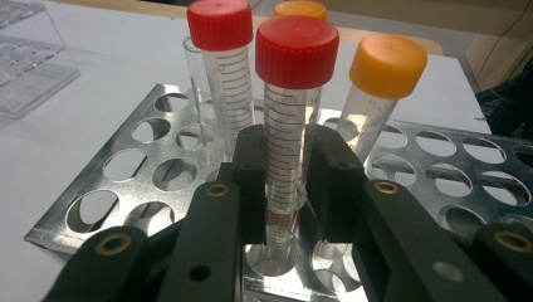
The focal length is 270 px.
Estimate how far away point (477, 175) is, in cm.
12.1
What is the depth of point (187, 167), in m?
0.120
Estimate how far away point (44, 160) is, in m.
0.214
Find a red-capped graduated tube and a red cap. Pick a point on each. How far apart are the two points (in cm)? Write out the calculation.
Red-capped graduated tube: at (287, 55), depth ≈ 5.4 cm
Red cap: at (219, 18), depth ≈ 8.1 cm
Gap in the image plane ≈ 2.8 cm
Depth gap = 8.1 - 5.4 = 2.7 cm
Total distance = sqrt(gap in the image plane^2 + depth gap^2) = sqrt(2.8^2 + 2.7^2) = 3.9 cm
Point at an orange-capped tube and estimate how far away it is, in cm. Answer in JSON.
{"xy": [389, 62], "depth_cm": 7.8}
